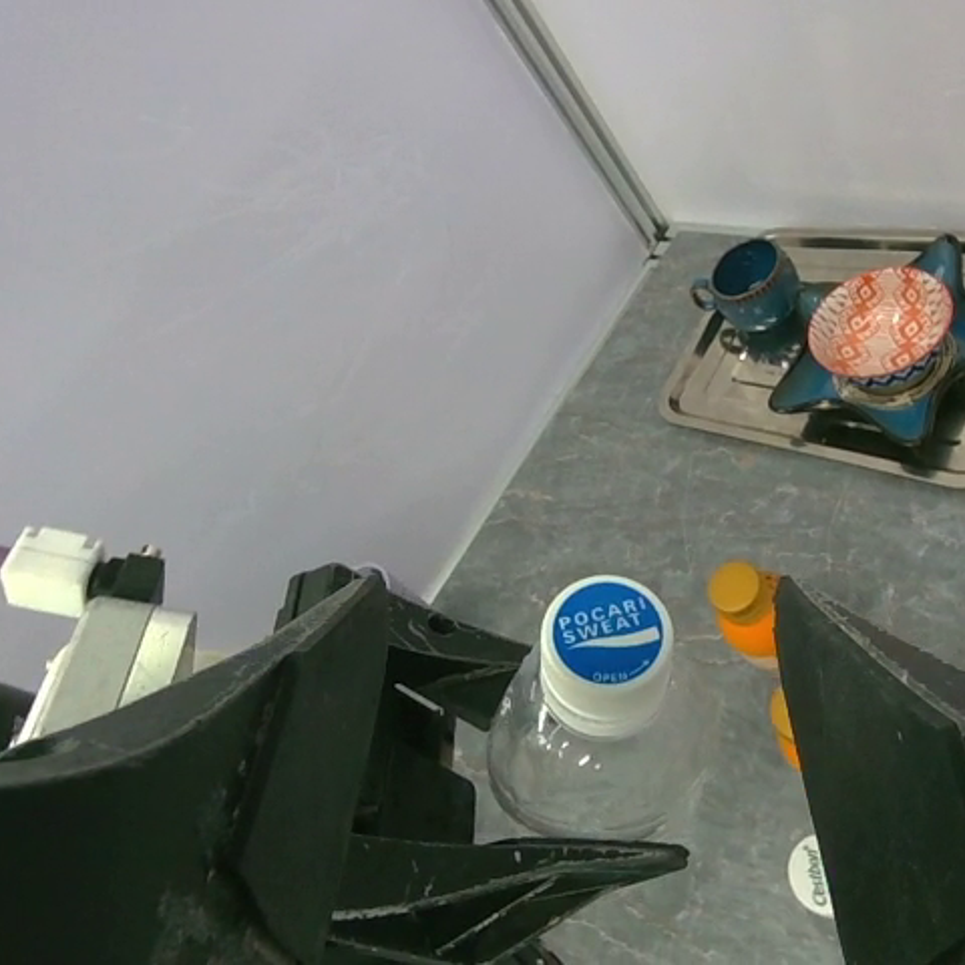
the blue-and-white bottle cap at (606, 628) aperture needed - 1.1 inches.
